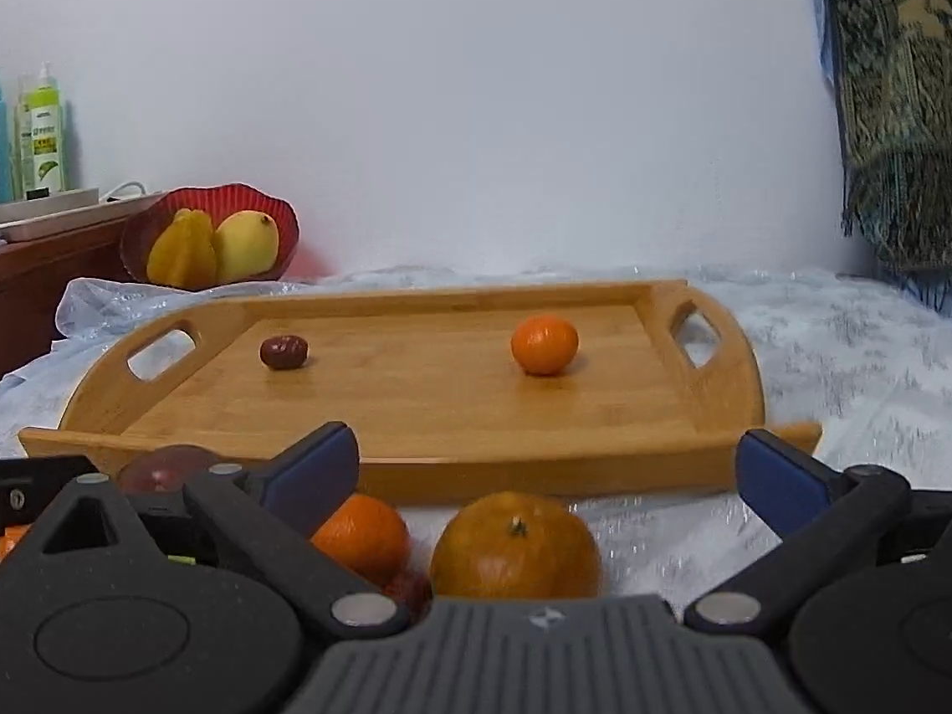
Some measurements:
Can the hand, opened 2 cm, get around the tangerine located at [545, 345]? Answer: No.
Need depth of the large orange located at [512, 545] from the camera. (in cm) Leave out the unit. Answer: 16.6
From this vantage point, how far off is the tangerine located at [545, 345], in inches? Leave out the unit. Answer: 13.3
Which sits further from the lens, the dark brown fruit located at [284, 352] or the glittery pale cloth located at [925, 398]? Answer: dark brown fruit
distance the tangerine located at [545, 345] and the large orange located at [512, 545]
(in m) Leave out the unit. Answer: 0.176
